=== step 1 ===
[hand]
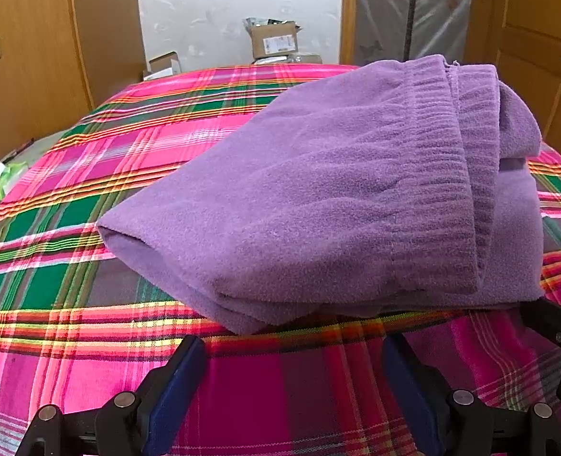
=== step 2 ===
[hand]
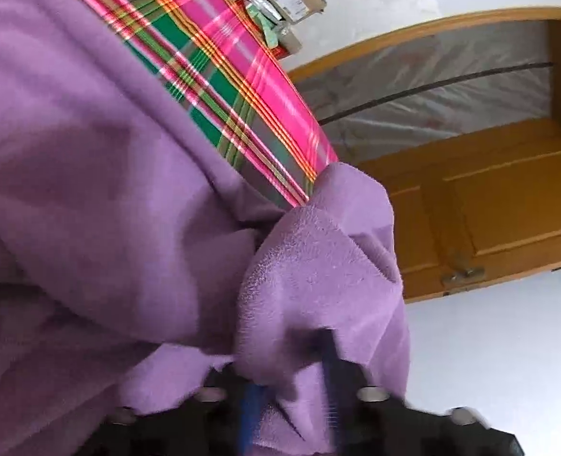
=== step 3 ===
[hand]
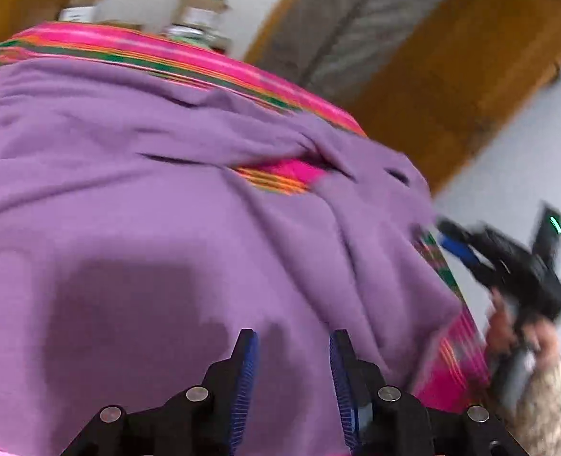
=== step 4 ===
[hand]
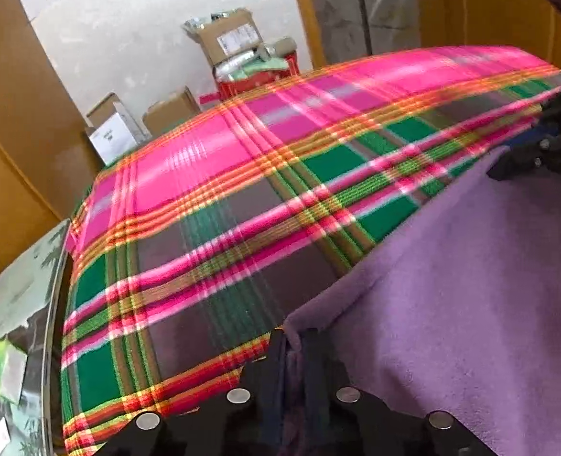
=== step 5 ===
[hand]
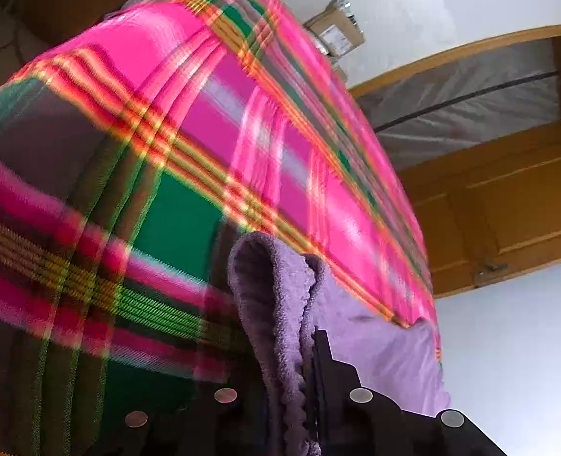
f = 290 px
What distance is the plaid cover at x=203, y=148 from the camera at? 136 mm.
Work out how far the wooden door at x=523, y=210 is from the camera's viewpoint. 1157 mm.
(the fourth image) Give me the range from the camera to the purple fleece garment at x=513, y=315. 104 mm.
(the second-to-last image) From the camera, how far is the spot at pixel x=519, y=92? 243 mm.
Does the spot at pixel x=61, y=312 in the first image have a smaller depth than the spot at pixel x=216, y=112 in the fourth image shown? Yes.
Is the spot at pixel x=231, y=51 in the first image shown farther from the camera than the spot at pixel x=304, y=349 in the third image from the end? Yes.
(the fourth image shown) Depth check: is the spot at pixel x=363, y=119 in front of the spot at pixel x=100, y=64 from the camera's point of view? Yes.
